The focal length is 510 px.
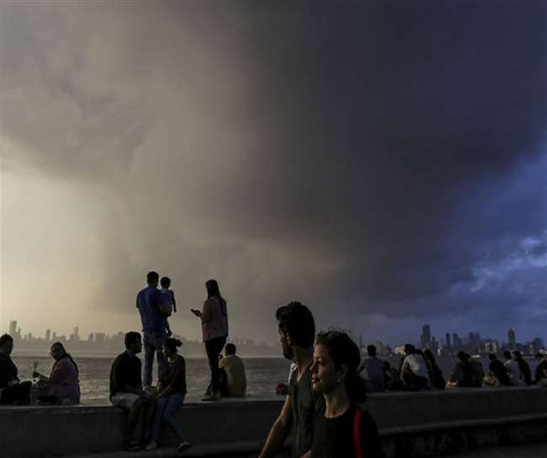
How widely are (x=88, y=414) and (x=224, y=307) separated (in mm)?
3183

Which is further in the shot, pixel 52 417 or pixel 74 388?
pixel 74 388

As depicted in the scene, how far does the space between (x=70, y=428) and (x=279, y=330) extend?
4569 millimetres

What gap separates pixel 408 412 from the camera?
419 inches

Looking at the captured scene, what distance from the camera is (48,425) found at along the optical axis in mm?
6754

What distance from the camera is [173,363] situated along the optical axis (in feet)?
26.0

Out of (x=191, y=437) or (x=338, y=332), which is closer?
(x=338, y=332)

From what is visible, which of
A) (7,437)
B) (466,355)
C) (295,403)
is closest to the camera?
(295,403)

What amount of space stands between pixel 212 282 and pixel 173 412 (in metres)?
2.54

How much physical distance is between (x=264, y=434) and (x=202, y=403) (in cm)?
130

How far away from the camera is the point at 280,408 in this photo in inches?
352

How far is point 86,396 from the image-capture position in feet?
180

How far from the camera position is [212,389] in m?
9.13

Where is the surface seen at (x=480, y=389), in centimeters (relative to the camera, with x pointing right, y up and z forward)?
(511, -396, 1251)

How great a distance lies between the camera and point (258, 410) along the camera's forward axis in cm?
870

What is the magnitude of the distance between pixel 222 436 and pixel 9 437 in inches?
123

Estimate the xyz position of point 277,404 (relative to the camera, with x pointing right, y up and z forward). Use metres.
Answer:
(0.07, -3.09, 8.94)

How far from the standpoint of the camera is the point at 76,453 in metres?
6.89

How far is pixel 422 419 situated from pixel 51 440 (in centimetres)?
745

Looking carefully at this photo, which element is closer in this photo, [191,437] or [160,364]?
[191,437]

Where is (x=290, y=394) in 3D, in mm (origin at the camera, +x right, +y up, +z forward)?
(124, -1246, 3811)

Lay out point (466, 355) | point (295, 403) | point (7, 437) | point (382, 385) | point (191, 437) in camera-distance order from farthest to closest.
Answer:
1. point (466, 355)
2. point (382, 385)
3. point (191, 437)
4. point (7, 437)
5. point (295, 403)

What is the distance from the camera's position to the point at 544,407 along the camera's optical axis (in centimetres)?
1308
